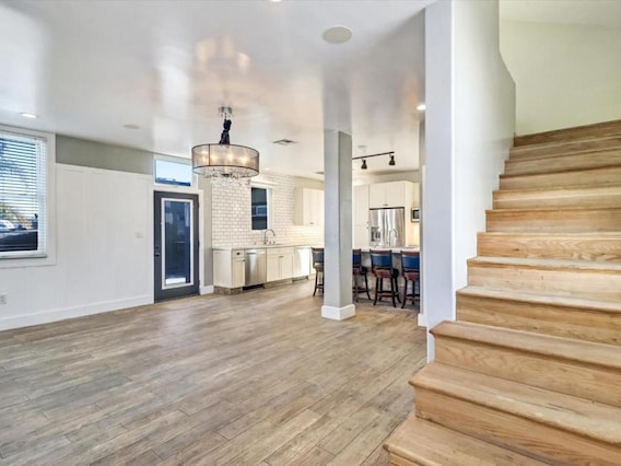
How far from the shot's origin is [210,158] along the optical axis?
3637 millimetres

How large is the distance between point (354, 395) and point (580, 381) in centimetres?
157

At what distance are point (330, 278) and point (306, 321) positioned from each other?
0.69 m

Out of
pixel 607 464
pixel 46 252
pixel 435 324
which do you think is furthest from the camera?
pixel 46 252

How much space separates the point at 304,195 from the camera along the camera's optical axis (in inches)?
347

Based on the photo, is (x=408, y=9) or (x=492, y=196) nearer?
(x=408, y=9)

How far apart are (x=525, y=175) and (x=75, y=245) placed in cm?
582

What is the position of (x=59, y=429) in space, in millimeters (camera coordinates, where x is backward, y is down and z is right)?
(-2254, 1286, -1642)

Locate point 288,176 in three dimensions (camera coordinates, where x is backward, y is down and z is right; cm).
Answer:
(-870, -144, -57)

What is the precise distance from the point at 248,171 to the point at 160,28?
1705mm

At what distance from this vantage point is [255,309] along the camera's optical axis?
5.54 metres

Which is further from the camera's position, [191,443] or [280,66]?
[280,66]

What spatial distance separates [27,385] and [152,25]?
3046 mm

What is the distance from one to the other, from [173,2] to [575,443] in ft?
9.82

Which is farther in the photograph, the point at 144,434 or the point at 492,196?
the point at 492,196

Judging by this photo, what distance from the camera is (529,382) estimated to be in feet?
5.09

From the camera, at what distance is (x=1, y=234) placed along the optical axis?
14.8ft

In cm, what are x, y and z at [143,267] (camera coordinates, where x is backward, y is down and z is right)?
(-588, 59, -286)

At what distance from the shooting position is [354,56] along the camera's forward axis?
2765 millimetres

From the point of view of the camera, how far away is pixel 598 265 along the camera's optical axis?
1.84m

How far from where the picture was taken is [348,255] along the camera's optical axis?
16.4 ft

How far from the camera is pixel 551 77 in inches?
186

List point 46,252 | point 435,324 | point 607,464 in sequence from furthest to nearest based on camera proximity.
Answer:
point 46,252, point 435,324, point 607,464
